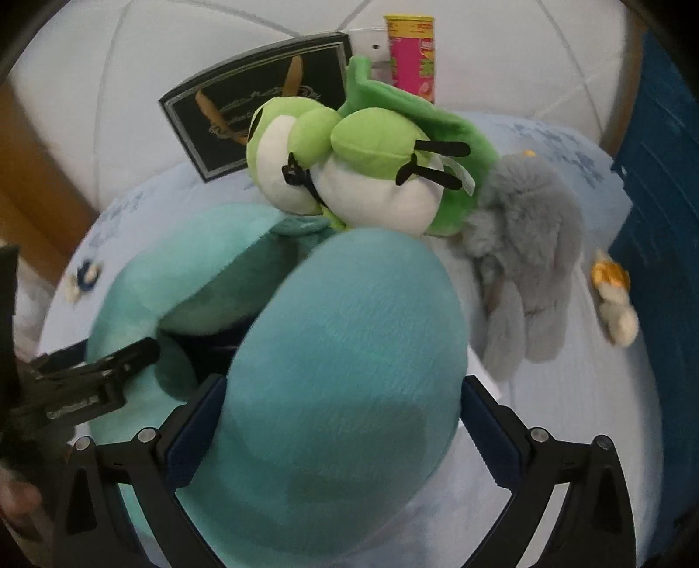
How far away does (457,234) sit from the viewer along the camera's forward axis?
0.255 m

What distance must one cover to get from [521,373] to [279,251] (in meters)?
0.217

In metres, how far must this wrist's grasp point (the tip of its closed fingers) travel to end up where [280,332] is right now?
0.048

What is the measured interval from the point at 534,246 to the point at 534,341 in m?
0.083

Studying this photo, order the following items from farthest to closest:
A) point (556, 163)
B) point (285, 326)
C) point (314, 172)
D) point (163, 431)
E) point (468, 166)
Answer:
1. point (556, 163)
2. point (314, 172)
3. point (468, 166)
4. point (285, 326)
5. point (163, 431)

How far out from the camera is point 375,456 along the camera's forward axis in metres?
0.076

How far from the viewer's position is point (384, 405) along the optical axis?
8.1 cm

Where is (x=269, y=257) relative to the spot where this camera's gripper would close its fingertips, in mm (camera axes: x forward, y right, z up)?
(57, -54, 66)

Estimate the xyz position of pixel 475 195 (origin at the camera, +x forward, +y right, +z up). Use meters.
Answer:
(0.188, 0.106, 0.083)

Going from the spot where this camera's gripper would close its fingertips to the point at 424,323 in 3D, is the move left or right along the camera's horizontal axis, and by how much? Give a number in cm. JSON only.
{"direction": "right", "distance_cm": 2.9}

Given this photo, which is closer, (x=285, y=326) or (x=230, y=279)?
(x=285, y=326)

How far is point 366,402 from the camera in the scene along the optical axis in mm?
80

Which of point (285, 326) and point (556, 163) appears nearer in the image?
point (285, 326)

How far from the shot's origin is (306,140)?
0.166 meters

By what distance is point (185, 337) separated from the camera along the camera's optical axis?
0.190 meters

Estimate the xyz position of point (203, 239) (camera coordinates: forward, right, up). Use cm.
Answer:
(17.5, -10.3, 4.3)

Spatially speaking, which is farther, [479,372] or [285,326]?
[479,372]

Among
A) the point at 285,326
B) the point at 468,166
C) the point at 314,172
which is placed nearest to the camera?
the point at 285,326

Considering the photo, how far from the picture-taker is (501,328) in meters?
0.174

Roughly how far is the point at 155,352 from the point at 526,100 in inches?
28.86

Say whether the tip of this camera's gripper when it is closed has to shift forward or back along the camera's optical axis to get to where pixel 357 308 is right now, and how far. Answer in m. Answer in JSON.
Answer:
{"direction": "back", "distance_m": 0.034}

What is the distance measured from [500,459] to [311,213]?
265 mm

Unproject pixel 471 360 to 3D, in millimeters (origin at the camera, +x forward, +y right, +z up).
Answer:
(189, 99, -48)

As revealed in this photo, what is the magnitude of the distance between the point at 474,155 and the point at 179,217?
40.7 centimetres

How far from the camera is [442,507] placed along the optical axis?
147 mm

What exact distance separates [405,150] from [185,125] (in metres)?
0.345

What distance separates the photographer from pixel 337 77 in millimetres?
271
